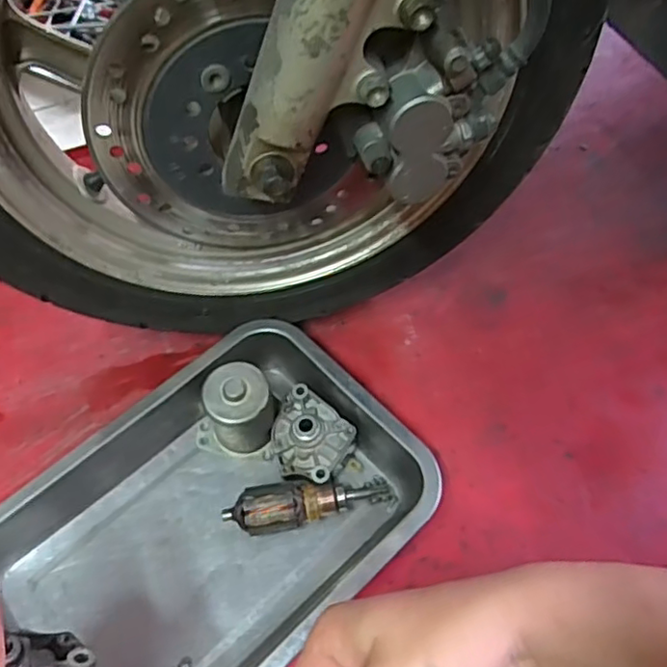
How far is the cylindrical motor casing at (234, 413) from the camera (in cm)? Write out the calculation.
Endpoints: (238, 361), (238, 454)
Real span ≈ 7.1 cm
Span in the image = 454 - 361 = 93 px
Focal length ≈ 620 px
Distance from the camera = focal length * real span / span in the image = 620 * 7.1 / 93 = 47.3 cm
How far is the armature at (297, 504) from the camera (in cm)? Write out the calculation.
Endpoints: (221, 517), (391, 488)
Real span ≈ 12.7 cm
Span in the image = sqrt((391 - 221)^2 + (517 - 488)^2) = 172 px
Distance from the camera = focal length * real span / span in the image = 620 * 12.7 / 172 = 45.8 cm
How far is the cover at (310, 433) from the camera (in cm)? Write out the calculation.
Endpoints: (277, 414), (341, 467)
Real span ≈ 6.5 cm
Span in the image = sqrt((341 - 277)^2 + (467 - 414)^2) = 83 px
Distance from the camera = focal length * real span / span in the image = 620 * 6.5 / 83 = 48.6 cm
